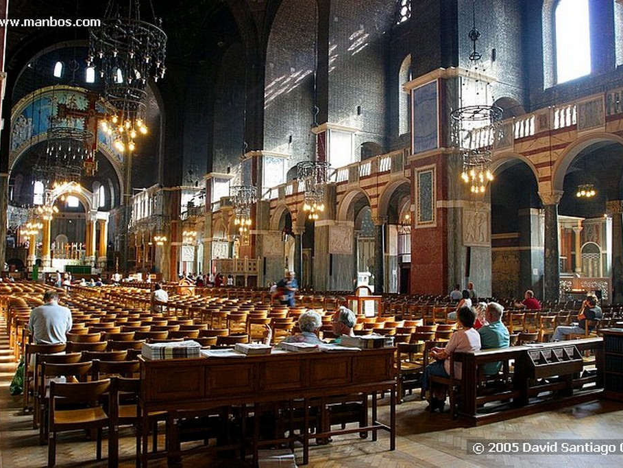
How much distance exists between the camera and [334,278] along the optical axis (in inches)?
1001

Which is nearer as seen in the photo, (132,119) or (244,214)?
(132,119)

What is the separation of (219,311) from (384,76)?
20.5 m

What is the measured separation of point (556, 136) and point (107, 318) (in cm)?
1372

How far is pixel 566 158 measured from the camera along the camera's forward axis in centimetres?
1676

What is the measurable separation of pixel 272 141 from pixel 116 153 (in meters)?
27.5

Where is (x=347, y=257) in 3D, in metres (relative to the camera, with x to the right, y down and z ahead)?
(1.64, 1.09, 25.85)

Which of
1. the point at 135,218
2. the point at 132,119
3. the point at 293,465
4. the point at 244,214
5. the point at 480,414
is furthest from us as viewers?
the point at 135,218

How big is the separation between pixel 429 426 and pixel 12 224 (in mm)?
57239

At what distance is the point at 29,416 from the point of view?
6.15 meters

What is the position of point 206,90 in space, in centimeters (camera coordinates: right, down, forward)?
(-741, -1010, 3992)

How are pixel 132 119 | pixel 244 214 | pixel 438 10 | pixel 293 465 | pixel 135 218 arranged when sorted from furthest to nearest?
pixel 135 218 > pixel 244 214 > pixel 438 10 > pixel 132 119 > pixel 293 465

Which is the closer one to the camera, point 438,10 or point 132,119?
point 132,119

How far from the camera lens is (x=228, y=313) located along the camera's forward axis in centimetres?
1209

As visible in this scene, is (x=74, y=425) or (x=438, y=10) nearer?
(x=74, y=425)

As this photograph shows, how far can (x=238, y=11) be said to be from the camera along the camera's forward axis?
105 ft

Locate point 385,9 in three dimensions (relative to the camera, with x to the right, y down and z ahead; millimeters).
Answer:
(3820, -11575, 28952)

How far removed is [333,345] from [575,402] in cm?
340

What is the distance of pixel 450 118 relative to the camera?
1886 cm

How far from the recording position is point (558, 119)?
665 inches

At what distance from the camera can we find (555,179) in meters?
17.2

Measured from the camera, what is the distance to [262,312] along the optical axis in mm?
11997

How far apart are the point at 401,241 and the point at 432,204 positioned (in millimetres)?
9176
